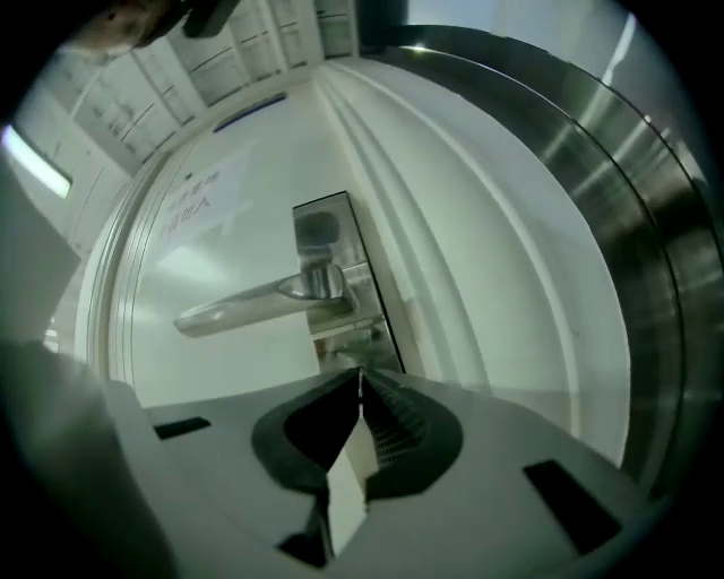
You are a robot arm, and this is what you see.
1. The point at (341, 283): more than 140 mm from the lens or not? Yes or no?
no
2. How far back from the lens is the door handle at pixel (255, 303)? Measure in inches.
3.6 in
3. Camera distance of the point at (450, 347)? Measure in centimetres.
10.2 cm
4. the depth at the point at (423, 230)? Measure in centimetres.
12.5 cm
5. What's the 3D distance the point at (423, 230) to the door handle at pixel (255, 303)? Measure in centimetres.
12.8 cm
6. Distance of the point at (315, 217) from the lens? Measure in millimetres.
171 mm
